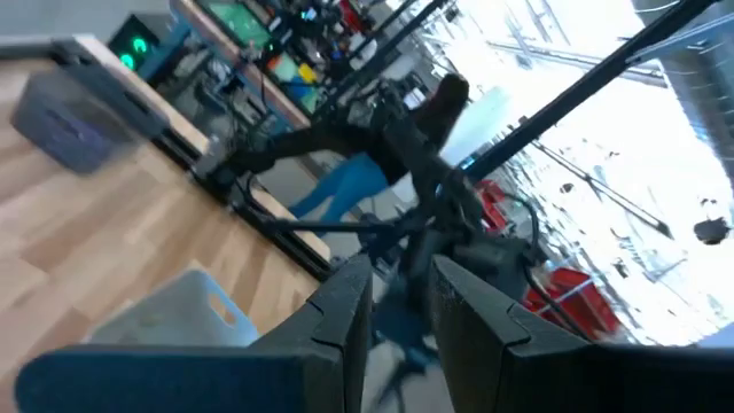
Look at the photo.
[INFO] the surface at (579, 34) camera range: 3603 millimeters
[INFO] 3D distance between the surface at (41, 290) and the surface at (697, 106): 3348 millimeters
[INFO] closer to viewer the surface at (205, 113) vs the surface at (53, 242): The surface at (53, 242)
[INFO] the surface at (697, 106) z-depth: 2440 millimeters
[INFO] range to the surface at (212, 270): 658 millimeters
